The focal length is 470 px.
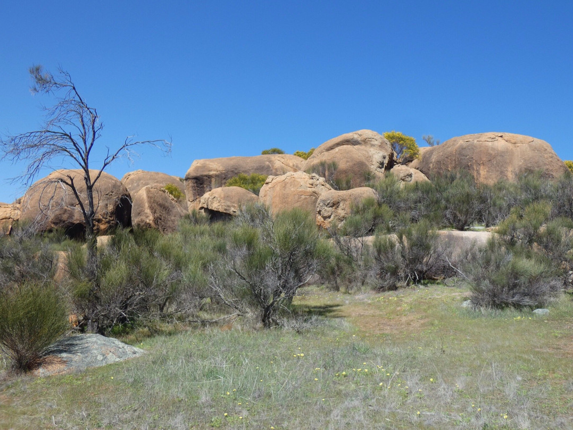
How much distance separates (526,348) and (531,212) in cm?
758

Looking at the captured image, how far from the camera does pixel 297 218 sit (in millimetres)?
11039

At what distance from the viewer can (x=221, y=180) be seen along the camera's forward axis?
30.3m

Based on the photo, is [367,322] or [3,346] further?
[367,322]

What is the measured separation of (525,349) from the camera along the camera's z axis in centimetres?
786

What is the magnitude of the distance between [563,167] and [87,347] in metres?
24.0

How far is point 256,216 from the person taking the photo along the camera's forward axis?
16765 millimetres

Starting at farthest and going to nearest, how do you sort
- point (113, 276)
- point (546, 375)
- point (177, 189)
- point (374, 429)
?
point (177, 189)
point (113, 276)
point (546, 375)
point (374, 429)

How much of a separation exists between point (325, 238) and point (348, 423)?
10.5m

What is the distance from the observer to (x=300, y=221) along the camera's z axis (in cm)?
1096

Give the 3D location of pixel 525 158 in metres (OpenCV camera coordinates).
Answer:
(11.88, -2.81, 23.48)

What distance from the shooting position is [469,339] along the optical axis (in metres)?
8.69

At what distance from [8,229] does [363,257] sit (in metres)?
13.9

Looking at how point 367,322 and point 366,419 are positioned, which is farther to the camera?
point 367,322

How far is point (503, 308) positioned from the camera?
10815 millimetres

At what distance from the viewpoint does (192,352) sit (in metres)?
7.52

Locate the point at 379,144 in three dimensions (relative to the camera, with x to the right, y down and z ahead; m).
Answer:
(5.28, -4.00, 26.83)

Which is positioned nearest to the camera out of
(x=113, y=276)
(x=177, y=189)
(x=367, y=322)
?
(x=113, y=276)

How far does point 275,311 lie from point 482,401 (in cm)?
556

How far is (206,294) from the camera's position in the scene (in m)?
11.0

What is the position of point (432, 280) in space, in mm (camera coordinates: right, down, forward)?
(4688, 2114, 15214)

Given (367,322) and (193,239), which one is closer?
(367,322)

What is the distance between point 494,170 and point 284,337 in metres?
19.0
